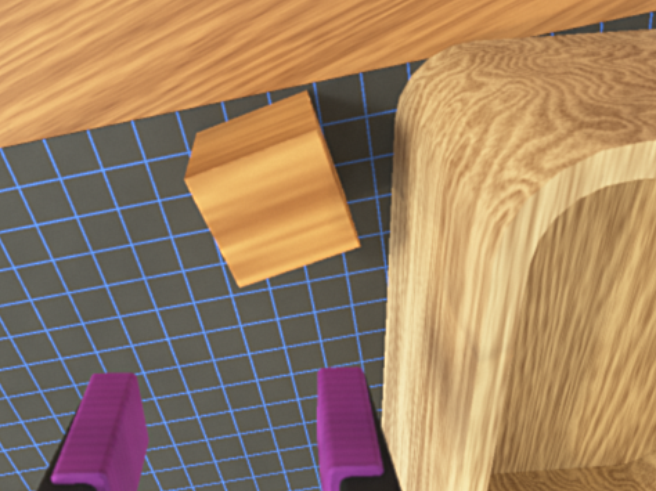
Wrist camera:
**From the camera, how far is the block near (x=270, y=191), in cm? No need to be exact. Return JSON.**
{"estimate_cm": 15}

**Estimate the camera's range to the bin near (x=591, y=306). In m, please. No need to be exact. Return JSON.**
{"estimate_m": 0.23}

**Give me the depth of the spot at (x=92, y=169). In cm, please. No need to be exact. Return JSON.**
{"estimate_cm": 18}

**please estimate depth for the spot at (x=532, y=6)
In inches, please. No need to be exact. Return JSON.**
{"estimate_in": 7}

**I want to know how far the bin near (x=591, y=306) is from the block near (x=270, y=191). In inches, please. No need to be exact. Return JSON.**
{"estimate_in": 6}

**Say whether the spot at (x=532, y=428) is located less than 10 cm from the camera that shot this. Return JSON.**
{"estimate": false}

